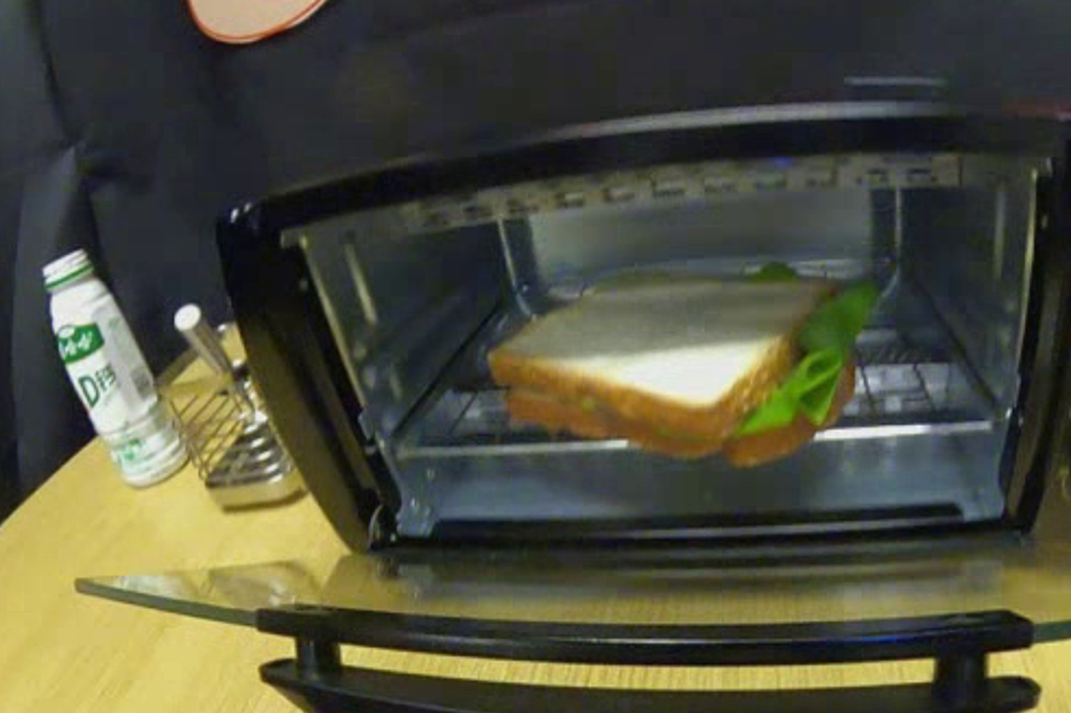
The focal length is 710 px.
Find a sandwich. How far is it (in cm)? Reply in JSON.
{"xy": [690, 367], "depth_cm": 22.0}
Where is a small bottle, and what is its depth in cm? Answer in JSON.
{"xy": [99, 349], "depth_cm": 35.2}
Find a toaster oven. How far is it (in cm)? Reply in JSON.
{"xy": [1028, 225], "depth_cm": 18.4}
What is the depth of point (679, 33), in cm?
52.6
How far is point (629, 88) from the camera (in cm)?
56.4
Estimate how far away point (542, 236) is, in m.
0.40
